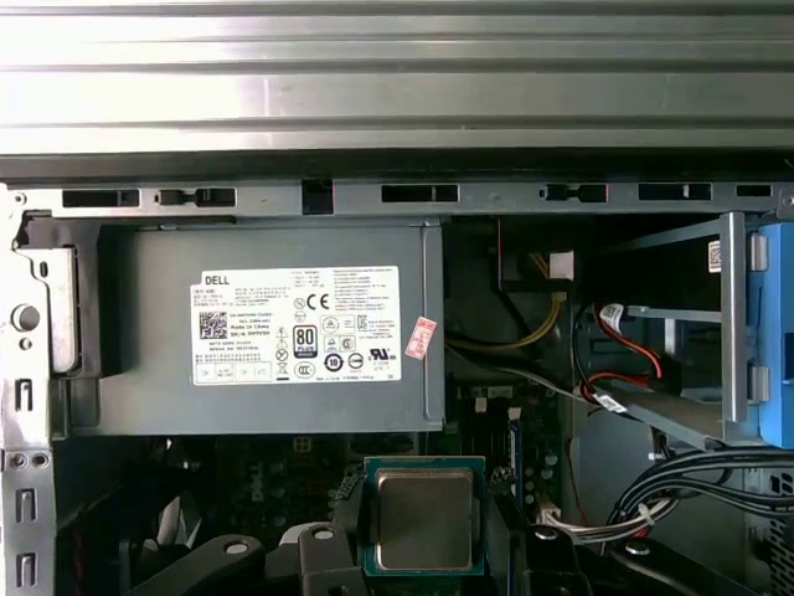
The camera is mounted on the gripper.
[request] If I'm looking through this camera, how far away is the power supply?
[reply] 182 millimetres.
[request] Would you mind estimating how wide the power supply is?
[reply] 77 millimetres.
[request] Give an estimate of the overall length of the power supply.
[reply] 122 millimetres.
[request] What's the depth of the cpu in this frame?
[reply] 150 millimetres.
